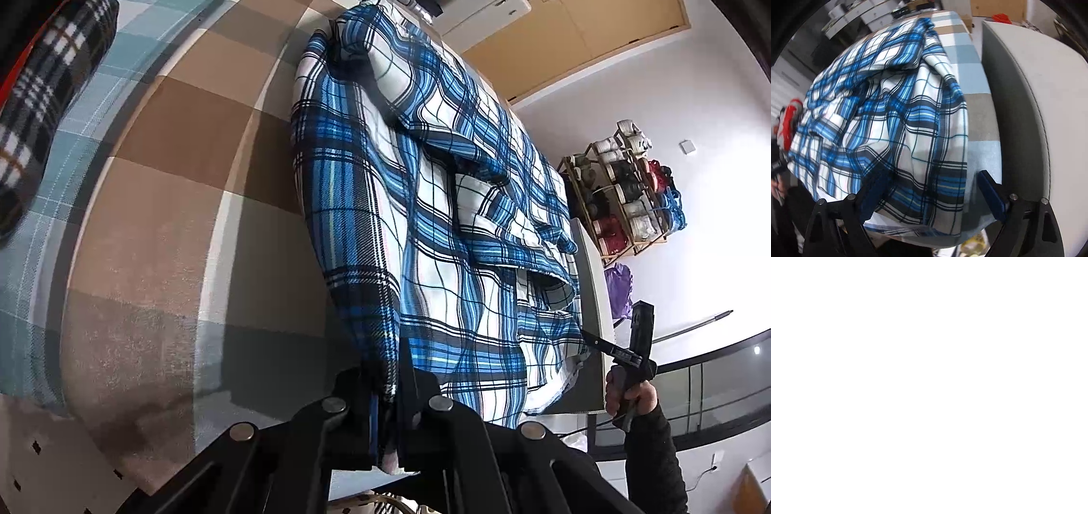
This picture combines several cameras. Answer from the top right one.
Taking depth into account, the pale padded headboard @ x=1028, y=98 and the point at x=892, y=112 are 154 mm apart.
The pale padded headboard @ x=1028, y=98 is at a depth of 85 mm.
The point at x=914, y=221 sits 100 mm from the camera.
